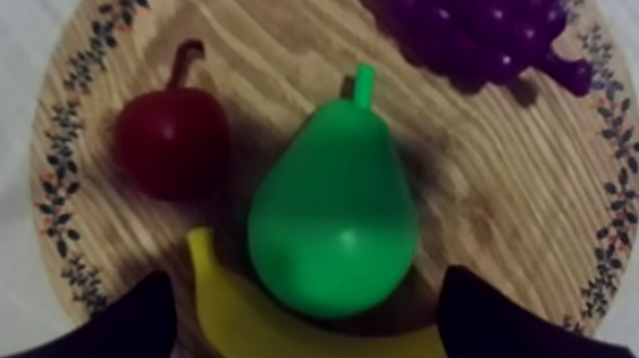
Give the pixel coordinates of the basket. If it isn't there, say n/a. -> n/a
Depth to the spot at (92,34), please. (in cm) -> roughly 19.9 cm
Can you estimate how far the spot at (181,168) is from the small red fruit at (171,140)? (in cm)
If it isn't there, say n/a. -> roughly 1.2 cm
Give a pixel on the grapes, and its distance along the optical axis in cm. If it isn't there, say n/a. -> (479,21), 16.0 cm
Point to a pear. If it isn't there, say n/a. -> (334,218)
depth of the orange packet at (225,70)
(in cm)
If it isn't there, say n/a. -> n/a
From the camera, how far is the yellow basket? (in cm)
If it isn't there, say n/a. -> n/a
What depth does the camera see the spot at (629,153) at? (in cm) -> roughly 19.5 cm
